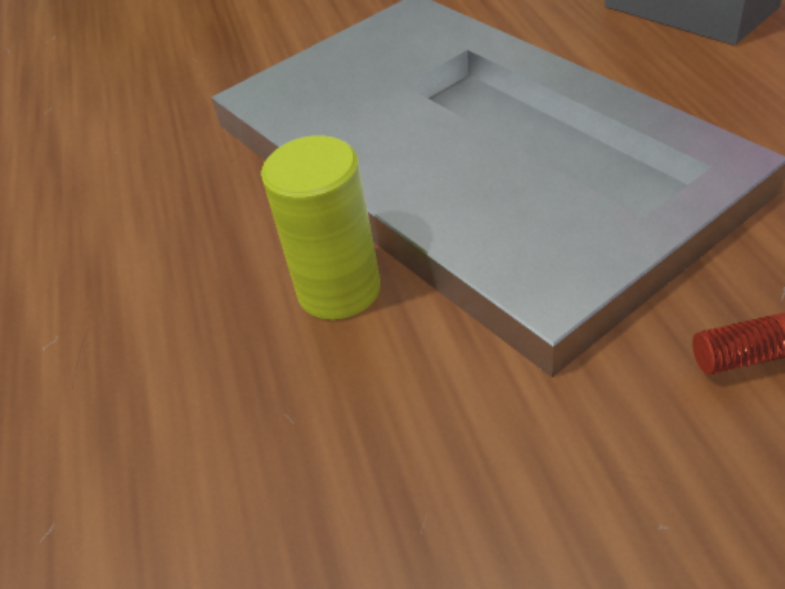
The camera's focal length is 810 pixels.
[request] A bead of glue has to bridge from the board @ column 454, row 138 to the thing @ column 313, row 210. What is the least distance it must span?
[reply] 0.3 inches
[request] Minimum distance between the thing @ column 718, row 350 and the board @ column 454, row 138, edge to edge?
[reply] 0.7 inches
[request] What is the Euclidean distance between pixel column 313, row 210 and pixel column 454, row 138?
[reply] 2.8 inches
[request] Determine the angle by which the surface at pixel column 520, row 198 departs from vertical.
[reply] 90 deg
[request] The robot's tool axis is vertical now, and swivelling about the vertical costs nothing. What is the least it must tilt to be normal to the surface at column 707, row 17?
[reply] 90 deg
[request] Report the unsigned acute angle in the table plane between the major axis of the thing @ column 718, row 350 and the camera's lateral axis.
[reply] 11 deg
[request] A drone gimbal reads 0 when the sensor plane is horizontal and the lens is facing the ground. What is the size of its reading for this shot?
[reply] 44 deg
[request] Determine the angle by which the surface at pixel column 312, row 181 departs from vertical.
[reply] 89 deg
